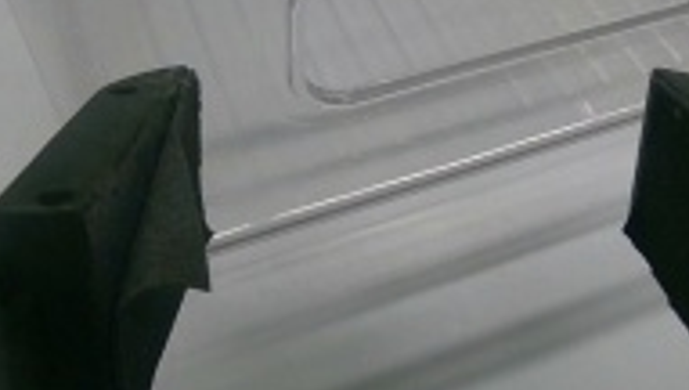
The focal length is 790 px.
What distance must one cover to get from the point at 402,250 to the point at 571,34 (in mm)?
71

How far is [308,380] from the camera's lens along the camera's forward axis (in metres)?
0.145

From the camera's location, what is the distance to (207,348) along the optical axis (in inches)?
5.79

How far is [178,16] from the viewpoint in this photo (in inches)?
3.95

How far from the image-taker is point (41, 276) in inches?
2.95

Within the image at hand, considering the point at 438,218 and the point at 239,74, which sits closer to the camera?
the point at 239,74

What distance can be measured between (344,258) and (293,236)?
0.011 m

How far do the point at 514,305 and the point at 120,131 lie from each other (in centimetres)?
9.4

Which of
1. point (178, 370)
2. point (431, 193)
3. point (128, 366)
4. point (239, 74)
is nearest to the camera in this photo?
point (128, 366)

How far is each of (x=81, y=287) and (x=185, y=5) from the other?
0.041m

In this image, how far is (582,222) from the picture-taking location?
0.542 feet

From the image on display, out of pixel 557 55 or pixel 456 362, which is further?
pixel 557 55

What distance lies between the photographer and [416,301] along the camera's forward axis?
0.505 ft

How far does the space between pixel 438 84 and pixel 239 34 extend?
81mm

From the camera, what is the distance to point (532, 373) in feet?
0.481

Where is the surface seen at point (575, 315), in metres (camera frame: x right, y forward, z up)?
(0.046, 0.153, -0.024)

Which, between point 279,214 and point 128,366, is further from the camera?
point 279,214

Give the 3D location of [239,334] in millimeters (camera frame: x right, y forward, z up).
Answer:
(-19, 149, -26)

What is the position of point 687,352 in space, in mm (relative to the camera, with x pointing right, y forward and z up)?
(67, 150, -31)

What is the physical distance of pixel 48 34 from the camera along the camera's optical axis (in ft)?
0.318

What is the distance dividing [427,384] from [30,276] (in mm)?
87

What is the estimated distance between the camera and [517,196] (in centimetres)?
16.8

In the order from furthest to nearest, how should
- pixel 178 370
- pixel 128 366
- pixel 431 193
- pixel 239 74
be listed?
pixel 431 193 > pixel 178 370 > pixel 239 74 > pixel 128 366
